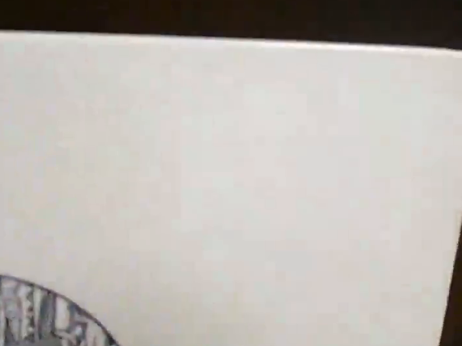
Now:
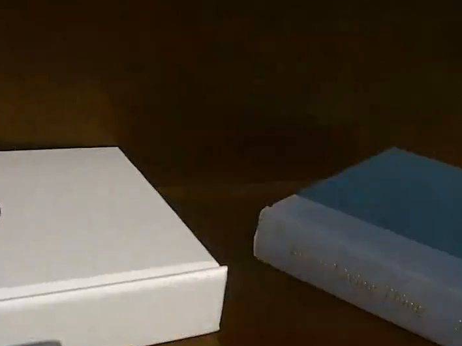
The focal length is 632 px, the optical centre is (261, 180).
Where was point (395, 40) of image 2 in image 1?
out of view
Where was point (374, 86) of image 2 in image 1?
out of view
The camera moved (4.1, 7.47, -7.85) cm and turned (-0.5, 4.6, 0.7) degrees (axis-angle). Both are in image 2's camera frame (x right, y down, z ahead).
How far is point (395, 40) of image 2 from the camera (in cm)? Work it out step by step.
In image 1: out of view, so can't triangulate
Depth: about 45.2 cm
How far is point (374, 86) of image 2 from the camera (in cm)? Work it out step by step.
In image 1: out of view, so can't triangulate
Depth: about 46.2 cm
